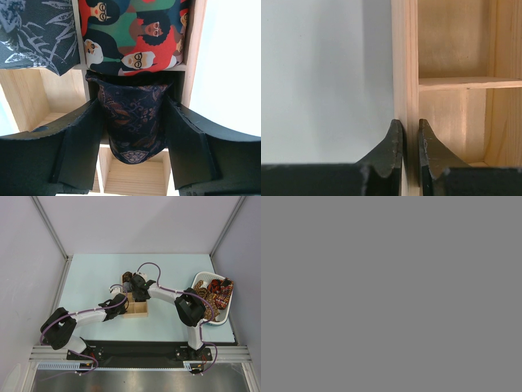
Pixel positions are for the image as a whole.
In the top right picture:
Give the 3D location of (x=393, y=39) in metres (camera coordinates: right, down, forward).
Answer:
(0.002, -0.040, 0.152)

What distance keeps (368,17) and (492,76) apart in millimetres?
107

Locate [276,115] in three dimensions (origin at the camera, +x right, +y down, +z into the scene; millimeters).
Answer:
(-78, 12, 160)

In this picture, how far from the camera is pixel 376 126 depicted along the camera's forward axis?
0.560 ft

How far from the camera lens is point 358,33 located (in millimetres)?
159

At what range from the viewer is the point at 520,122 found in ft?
0.507

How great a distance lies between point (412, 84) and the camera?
0.369 feet

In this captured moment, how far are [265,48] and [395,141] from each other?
0.360 ft

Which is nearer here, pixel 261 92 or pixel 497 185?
pixel 497 185

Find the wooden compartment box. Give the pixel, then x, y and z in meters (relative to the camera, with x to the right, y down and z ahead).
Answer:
(404, 45), at (0.007, -0.026, 0.111)

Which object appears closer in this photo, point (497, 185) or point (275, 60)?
point (497, 185)

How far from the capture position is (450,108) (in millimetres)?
177

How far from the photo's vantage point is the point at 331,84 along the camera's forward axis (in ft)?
0.532

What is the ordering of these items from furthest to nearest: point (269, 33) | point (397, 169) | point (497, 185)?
point (269, 33) → point (397, 169) → point (497, 185)

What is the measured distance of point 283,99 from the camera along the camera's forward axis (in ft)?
0.523

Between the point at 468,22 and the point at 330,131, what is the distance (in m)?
0.132

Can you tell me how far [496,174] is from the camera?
32mm
